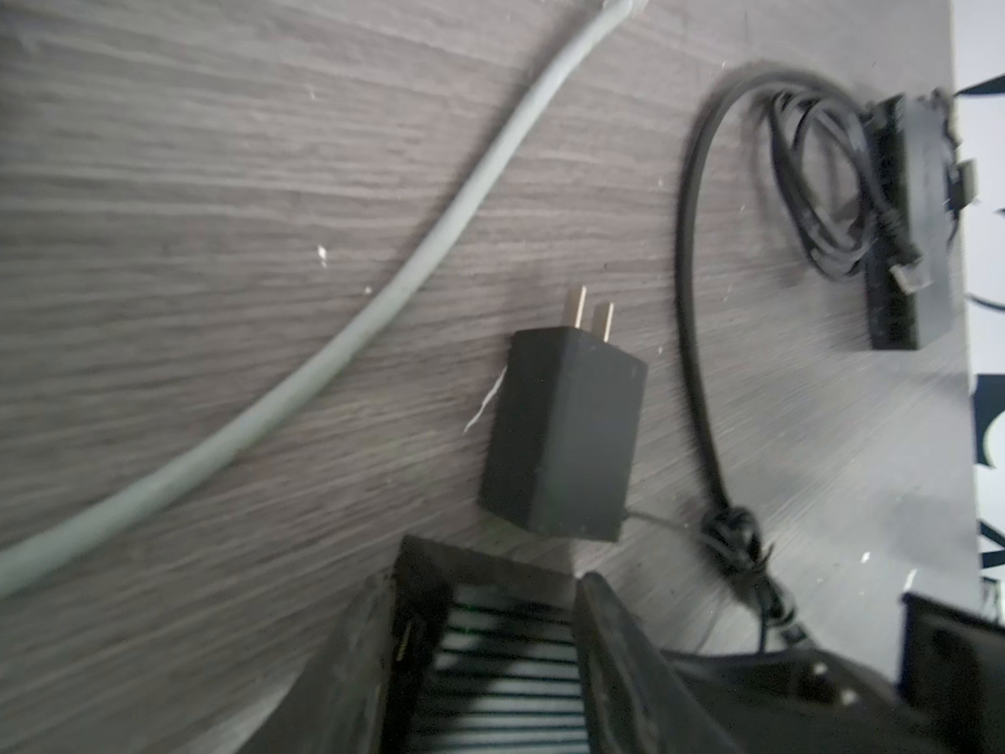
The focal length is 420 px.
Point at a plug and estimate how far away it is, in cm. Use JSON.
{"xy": [570, 401], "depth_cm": 10.9}
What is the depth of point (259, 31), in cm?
9.1
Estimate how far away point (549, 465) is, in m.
0.106
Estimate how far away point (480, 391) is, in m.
0.122
